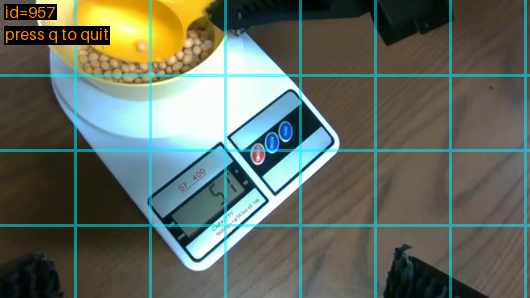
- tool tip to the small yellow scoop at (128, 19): 0.158 m.
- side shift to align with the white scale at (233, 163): Right 0.006 m.
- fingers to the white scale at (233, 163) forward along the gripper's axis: 0.153 m.
